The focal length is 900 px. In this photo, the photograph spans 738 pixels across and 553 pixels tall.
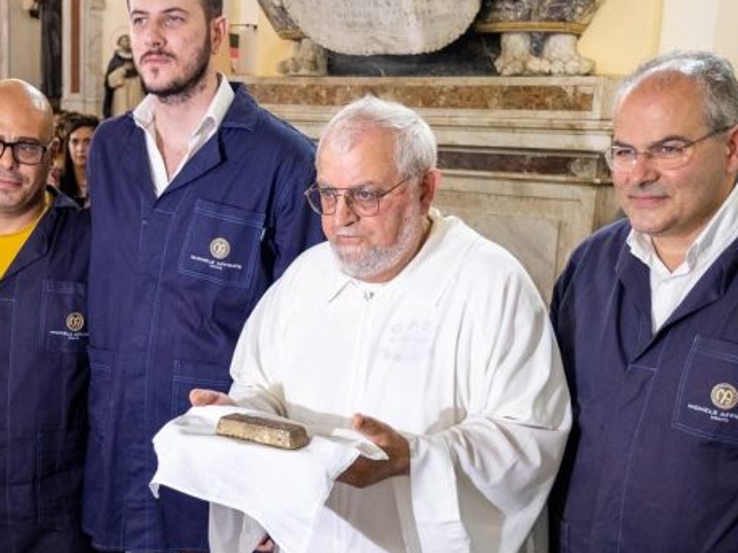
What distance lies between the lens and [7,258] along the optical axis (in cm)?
210

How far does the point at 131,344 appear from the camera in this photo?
201 centimetres

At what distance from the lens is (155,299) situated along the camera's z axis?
6.54ft

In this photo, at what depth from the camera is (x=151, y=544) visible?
203 centimetres

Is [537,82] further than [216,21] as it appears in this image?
Yes

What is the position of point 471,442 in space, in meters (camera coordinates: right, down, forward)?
(0.18, 0.29, 1.60)

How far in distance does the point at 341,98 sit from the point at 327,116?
0.37 feet

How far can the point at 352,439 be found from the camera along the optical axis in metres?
1.49

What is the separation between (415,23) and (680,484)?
2.94m

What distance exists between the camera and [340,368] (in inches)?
71.0

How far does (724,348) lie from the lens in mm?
1577

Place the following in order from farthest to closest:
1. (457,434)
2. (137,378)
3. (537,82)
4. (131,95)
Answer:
(131,95) → (537,82) → (137,378) → (457,434)

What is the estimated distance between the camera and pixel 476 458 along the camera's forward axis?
158 centimetres

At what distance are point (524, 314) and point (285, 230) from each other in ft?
2.04

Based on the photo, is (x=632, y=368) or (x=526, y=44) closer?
(x=632, y=368)

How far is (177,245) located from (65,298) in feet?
1.06

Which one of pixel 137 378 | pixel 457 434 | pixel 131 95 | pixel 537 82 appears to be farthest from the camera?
pixel 131 95

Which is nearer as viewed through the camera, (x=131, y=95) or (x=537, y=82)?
(x=537, y=82)

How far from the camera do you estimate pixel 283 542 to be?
1.43m

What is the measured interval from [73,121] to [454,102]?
1.72m

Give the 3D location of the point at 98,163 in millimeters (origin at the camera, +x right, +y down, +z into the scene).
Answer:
(-649, -273, 2145)

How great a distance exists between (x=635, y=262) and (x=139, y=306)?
107 cm

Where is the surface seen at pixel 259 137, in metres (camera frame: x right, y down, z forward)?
(-0.25, -0.32, 2.08)
